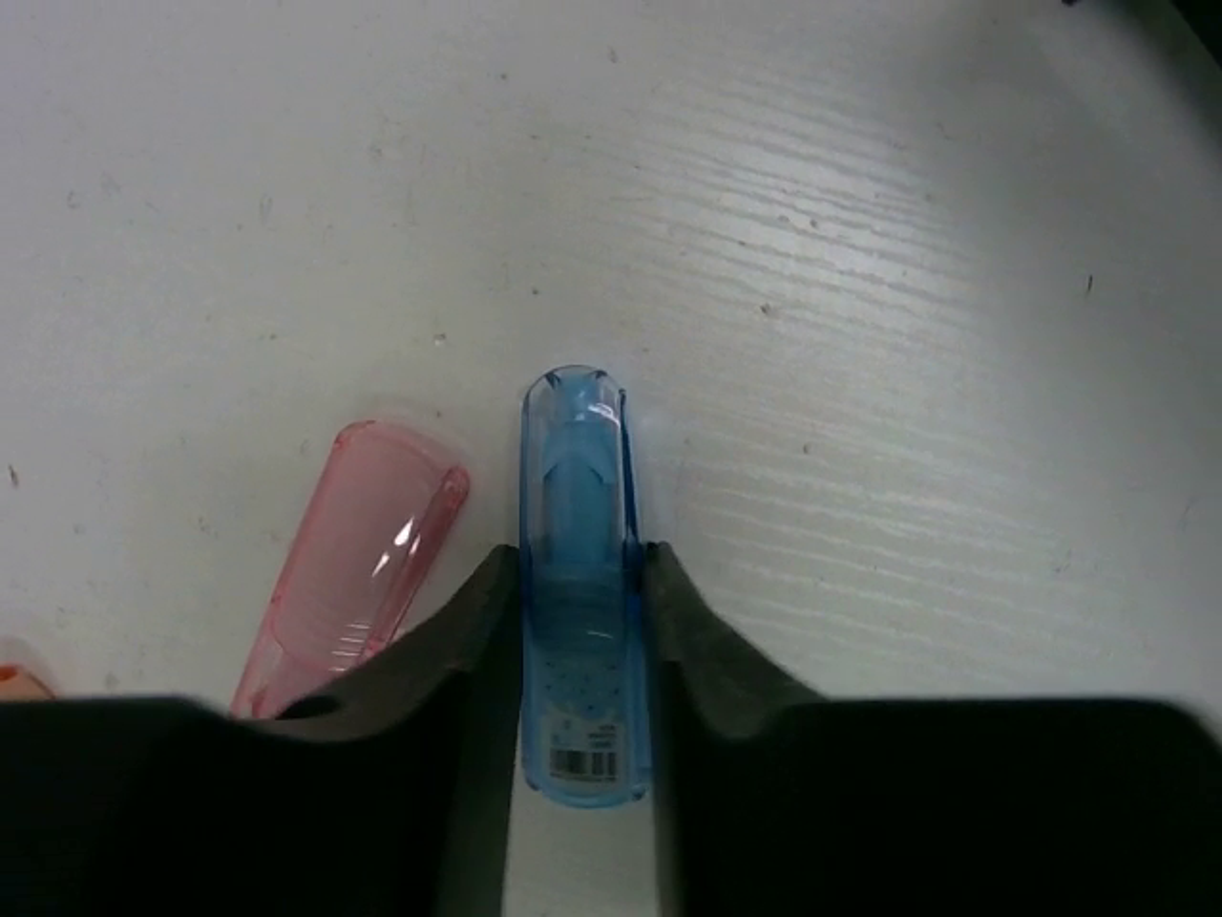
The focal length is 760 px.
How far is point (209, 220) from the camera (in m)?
0.153
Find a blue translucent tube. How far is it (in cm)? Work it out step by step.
Location: (583, 679)
Edges: (568, 367), (589, 806)
Span in pixels = √((589 - 568)² + (806 - 367)²) = 440 px
Real span ≈ 8.1 cm
Distance = focal length · real span / span in pixels = 760 · 8.1 / 440 = 14.0 cm
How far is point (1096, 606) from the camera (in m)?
0.146
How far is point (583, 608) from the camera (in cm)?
13.5
